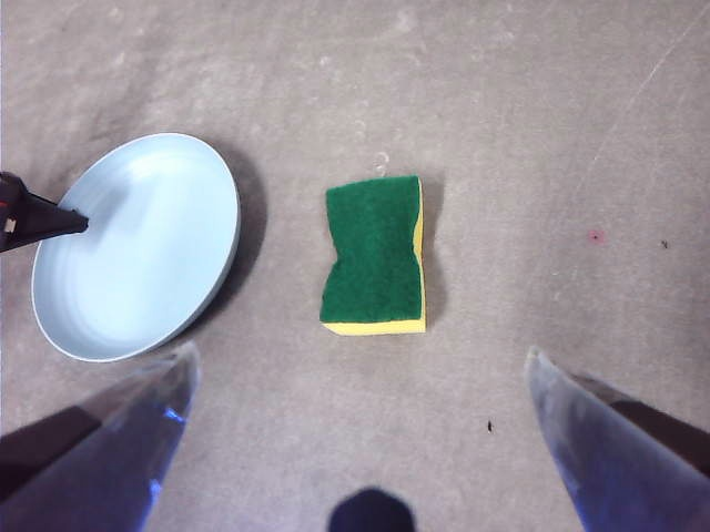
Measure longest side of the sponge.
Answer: 102 millimeters.
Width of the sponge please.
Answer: 58 millimeters.
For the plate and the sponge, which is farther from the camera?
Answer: The plate.
